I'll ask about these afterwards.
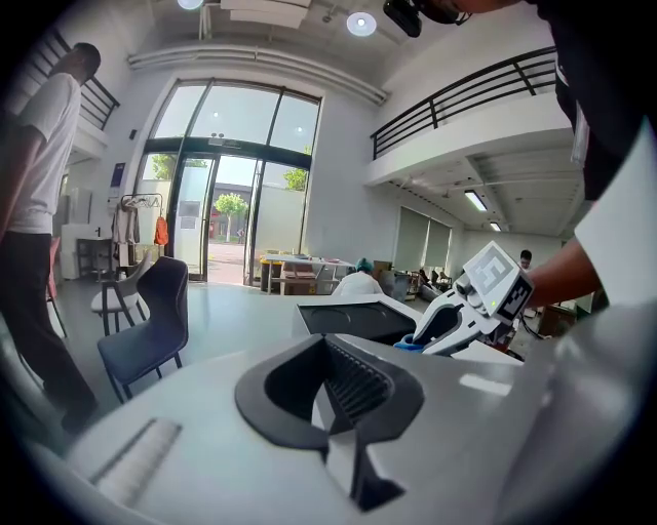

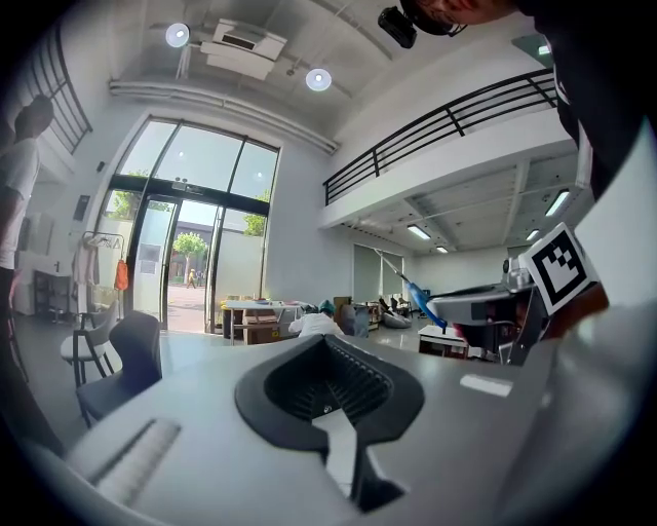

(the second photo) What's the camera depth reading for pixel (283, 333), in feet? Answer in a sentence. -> The estimated depth of pixel (283, 333) from the camera is 8.1 feet.
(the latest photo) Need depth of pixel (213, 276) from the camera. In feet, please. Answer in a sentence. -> Pixel (213, 276) has a depth from the camera of 8.3 feet.
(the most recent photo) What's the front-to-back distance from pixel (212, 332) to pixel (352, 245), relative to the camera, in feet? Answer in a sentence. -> How much farther pixel (352, 245) is than pixel (212, 332) from the camera: 6.7 feet.
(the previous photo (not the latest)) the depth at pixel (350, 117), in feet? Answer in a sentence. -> From the lens, pixel (350, 117) is about 9.4 feet away.
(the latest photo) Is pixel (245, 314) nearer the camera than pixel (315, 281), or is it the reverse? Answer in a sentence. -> Looking at pixel (245, 314) and pixel (315, 281), what sits nearer the lens is pixel (245, 314).
